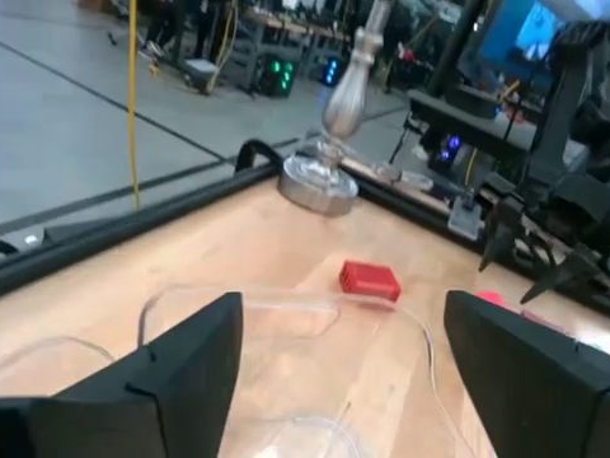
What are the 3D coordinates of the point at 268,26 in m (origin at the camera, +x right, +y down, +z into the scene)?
(-0.403, -2.254, 4.586)

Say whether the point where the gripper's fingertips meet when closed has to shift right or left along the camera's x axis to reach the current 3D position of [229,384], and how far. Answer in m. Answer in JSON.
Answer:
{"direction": "left", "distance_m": 0.027}

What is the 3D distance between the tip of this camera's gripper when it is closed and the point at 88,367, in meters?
0.243

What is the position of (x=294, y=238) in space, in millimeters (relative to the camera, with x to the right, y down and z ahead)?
(-14, 12, 519)

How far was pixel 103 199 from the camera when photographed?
195.5 centimetres

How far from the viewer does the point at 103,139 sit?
2.513 m

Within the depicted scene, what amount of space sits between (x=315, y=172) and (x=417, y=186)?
0.294m

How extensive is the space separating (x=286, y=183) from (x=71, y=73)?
3.513 meters

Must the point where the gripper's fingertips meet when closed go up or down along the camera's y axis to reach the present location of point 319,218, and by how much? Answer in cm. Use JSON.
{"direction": "up", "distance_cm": 3.6}

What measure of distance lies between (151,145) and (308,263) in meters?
2.455

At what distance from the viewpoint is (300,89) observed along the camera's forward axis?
554.8 centimetres

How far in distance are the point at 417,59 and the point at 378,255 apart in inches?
250.23

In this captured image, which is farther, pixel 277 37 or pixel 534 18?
pixel 277 37

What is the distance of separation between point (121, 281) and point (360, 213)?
0.393 meters

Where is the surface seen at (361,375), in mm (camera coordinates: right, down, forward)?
(49, 126, 352)

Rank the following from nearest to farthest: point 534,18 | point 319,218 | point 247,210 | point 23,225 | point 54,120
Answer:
point 247,210
point 319,218
point 534,18
point 23,225
point 54,120

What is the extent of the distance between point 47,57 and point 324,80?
3.638 metres

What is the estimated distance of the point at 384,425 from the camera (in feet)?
1.031

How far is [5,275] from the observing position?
30.1cm

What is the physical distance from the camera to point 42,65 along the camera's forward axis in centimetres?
325.8

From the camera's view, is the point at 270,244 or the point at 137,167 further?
the point at 137,167

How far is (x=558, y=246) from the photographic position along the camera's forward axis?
1.489ft

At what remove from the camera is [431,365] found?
1.288 feet

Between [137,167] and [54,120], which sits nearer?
[137,167]

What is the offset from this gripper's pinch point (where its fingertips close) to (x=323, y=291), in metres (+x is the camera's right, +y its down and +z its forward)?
(0.010, 0.047, 0.330)

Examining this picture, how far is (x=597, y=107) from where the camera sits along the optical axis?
47.1 cm

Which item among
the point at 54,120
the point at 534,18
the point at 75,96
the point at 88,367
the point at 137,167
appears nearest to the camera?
the point at 88,367
